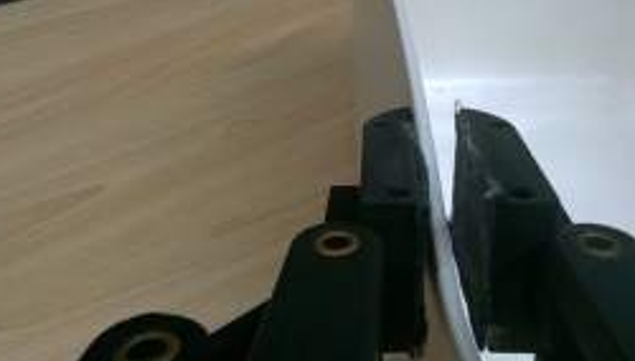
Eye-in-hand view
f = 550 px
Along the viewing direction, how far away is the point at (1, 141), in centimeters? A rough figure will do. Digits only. 31
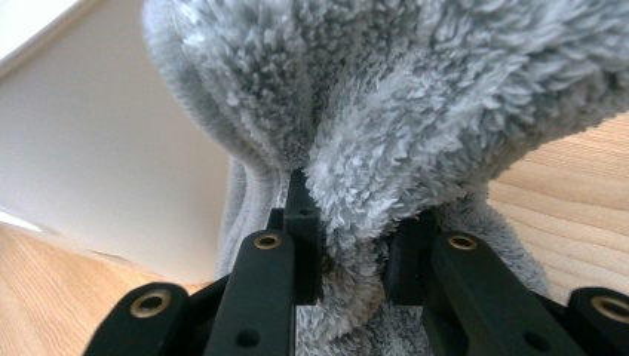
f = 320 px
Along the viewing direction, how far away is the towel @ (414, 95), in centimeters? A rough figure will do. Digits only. 7
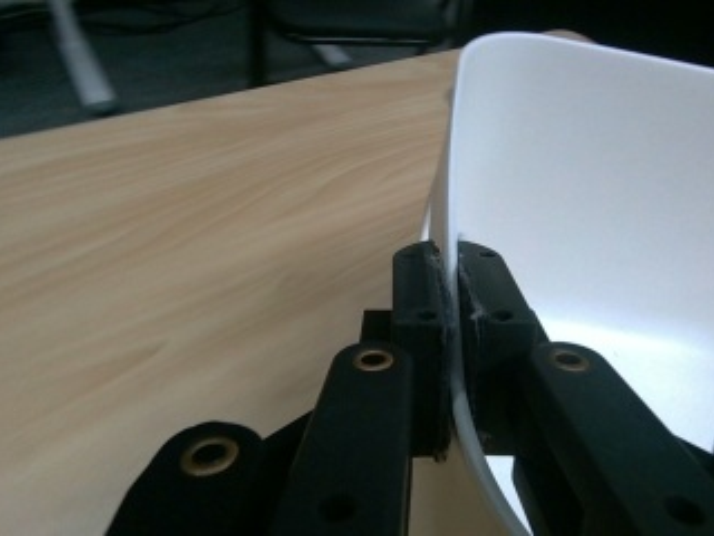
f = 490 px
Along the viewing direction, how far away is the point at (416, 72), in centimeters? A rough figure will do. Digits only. 45
